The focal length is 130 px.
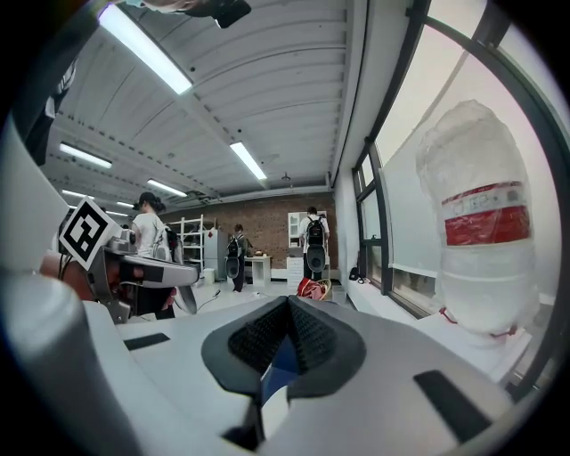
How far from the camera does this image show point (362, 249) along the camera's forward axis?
2414 millimetres

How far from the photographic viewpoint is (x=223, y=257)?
13.058 feet

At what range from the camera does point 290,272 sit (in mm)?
3238

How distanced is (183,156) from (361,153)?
3.642 metres

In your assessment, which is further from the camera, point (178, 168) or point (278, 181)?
point (278, 181)

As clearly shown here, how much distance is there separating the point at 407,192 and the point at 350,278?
179.5 centimetres

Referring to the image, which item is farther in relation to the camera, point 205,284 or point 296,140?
point 205,284

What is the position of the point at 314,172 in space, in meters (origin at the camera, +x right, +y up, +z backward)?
(0.727, 1.576, -3.395)

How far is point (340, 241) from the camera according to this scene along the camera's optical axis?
321.2 centimetres

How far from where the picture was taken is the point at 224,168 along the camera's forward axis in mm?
3030

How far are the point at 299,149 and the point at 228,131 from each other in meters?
1.385

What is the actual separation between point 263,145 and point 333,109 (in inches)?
55.53

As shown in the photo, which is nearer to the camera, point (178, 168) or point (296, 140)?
point (296, 140)

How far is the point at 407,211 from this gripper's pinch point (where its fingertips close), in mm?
1679

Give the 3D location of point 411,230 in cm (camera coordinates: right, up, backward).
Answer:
(127.7, 1.3, -110.1)

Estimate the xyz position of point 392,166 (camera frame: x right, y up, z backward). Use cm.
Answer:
(127.9, 79.9, -131.3)

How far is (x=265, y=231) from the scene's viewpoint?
13.553ft

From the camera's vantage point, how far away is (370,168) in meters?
2.055

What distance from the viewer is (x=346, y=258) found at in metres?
2.694

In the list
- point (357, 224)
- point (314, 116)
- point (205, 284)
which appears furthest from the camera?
point (205, 284)

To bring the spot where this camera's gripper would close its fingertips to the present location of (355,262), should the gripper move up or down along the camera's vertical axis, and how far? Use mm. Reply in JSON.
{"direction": "down", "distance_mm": 559}

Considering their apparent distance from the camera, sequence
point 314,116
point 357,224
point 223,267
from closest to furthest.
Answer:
point 314,116, point 357,224, point 223,267

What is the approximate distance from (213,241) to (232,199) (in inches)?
57.80

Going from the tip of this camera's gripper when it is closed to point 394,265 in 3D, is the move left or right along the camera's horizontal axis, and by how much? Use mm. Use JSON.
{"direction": "right", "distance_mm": 1340}

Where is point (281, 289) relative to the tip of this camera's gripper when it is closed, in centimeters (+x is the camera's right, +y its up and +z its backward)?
(-13.1, -137.2, -303.6)

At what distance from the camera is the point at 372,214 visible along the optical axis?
2020 mm

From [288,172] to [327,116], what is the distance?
183.2 centimetres
